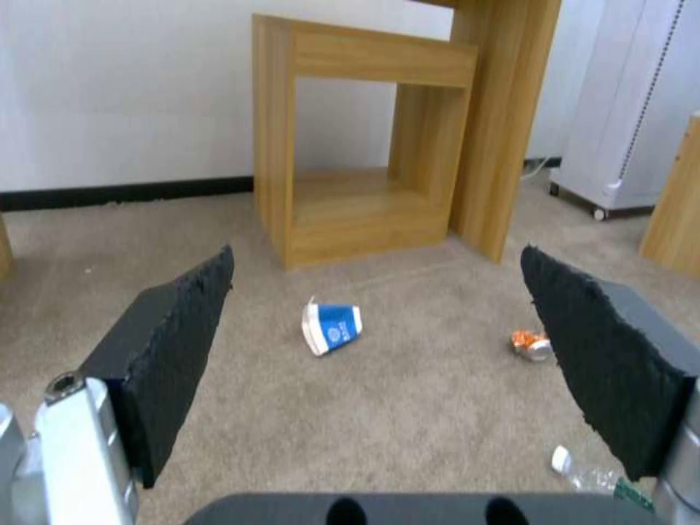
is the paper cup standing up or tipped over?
tipped over on its side
Does the point at (499,175) appear deeper in the image than the point at (390,408)? True or false?
True
Which is nearer to the camera, would you say: the point at (505,286) or the blue-white paper cup seen at (332,329)?
The blue-white paper cup seen at (332,329)
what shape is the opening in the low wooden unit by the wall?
It's roughly rectangular.
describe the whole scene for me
A gripper with two dark, rough-edged fingers is facing a beige carpeted floor with some litter on it: a blue and white cup, an orange and silver can and a clear plastic bottle. Behind that there's wooden furniture against a white wall, plus a white cabinet on casters at the right.
The point at (280,304) and the blue-white paper cup seen at (332,329): distance?
About 172 millimetres
Is the distance from the camera to the crushed can seen at (531,345) smaller than the distance from the camera to the small bottle seen at (590,475)? True or false?
False
